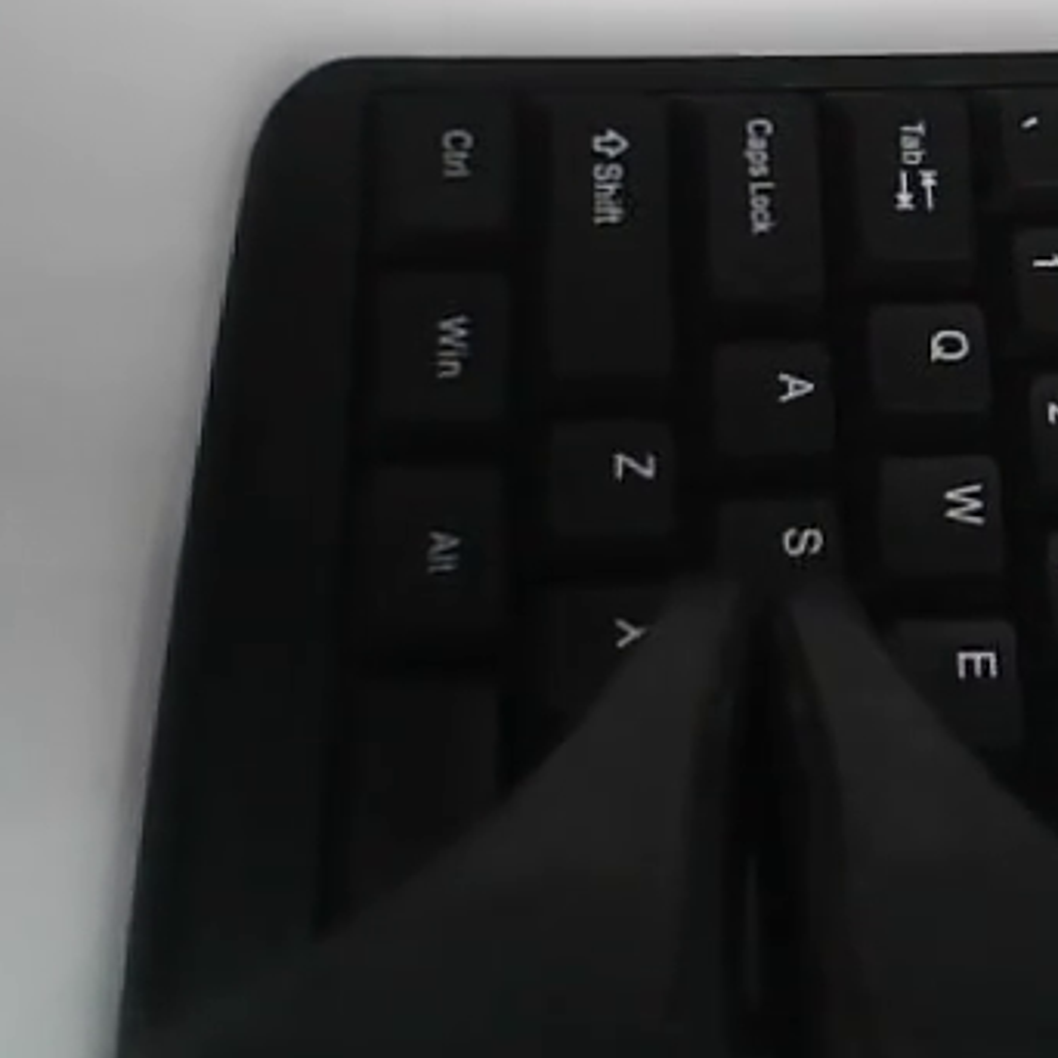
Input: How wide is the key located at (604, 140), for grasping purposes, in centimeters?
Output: around 1.4 cm
